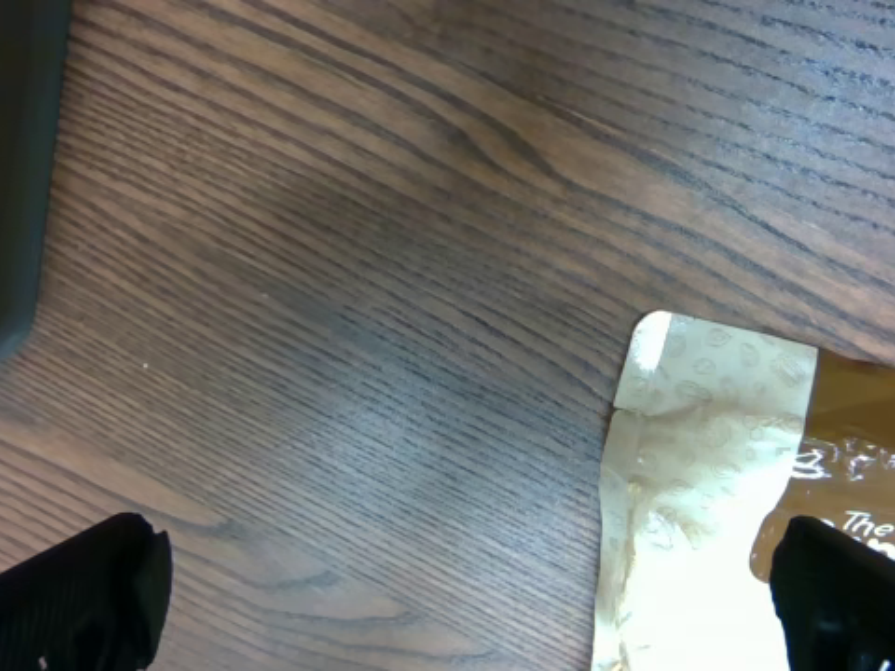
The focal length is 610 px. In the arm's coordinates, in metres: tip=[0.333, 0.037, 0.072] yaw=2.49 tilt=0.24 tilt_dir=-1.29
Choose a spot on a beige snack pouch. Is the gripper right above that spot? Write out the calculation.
Beige snack pouch: at (769, 431)
Going straight down, the gripper lands at: (502, 368)
Gap right in the image ~ 0.071 m
Gap up in the image ~ -0.010 m
Image right, in the arm's axes = (cos(yaw), sin(yaw)) = (cos(2.49), sin(2.49)) = (-0.795, 0.606)
Image up, in the arm's axes = (-sin(yaw), cos(yaw)) = (-0.606, -0.795)
Move = gap right * image right + gap up * image up = 0.071 * (-0.795, 0.606) + (-0.010) * (-0.606, -0.795) = (-0.050, 0.051) m
New position = tip + move = (0.333, 0.037) + (-0.050, 0.051) = (0.283, 0.088) m
Distance to move = sqrt((-0.050)**2 + 0.051**2) = 0.071 m
Lined up (within 0.02 m)? 0.071 >= 0.02, so no
